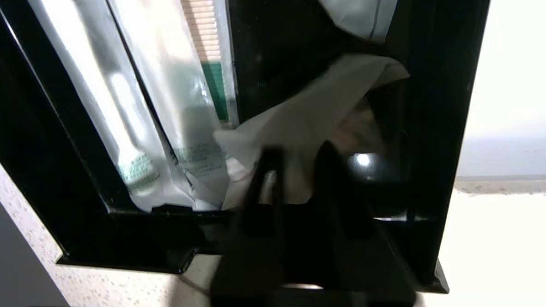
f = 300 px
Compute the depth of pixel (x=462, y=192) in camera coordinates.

Roughly 0.163 m.

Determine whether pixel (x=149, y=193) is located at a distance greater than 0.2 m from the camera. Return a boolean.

false

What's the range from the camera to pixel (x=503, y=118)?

Close to 0.146 m.

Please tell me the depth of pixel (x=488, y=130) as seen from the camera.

Pixel (x=488, y=130) sits about 0.150 m away.

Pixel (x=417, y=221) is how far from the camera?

Roughly 0.144 m.

